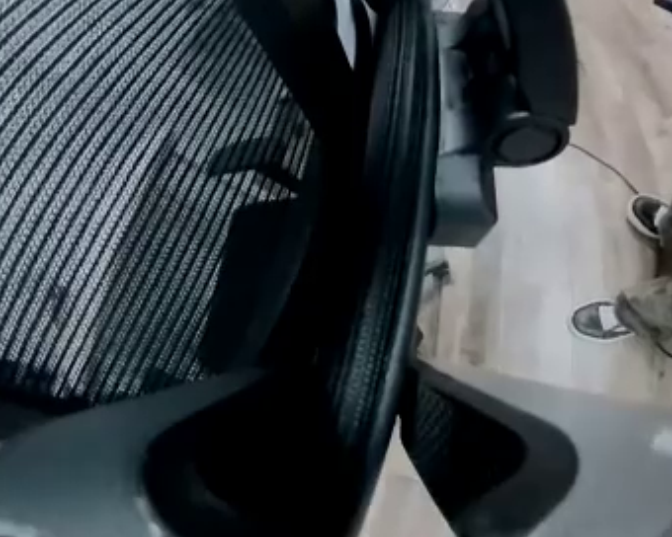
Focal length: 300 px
Distance of pixel (512, 220) from the lens? Round it. Spell it out.
=> Thirty-three inches.
What's the camera depth reading for pixel (546, 283)? Round it. Spell it out.
=> Twenty-nine inches.
Can you tell how far pixel (621, 119) is from the camera? Round it. Spell it out.
=> Twenty-five inches.
Is pixel (493, 289) less than 80 inches from the camera?
=> Yes.
Which is farther out, pixel (544, 249) or pixel (459, 257)?
=> Pixel (459, 257).
How far apart are pixel (621, 119) and pixel (512, 220) in real space, point to point? Round it. Spell it out.
=> Twenty-one inches.
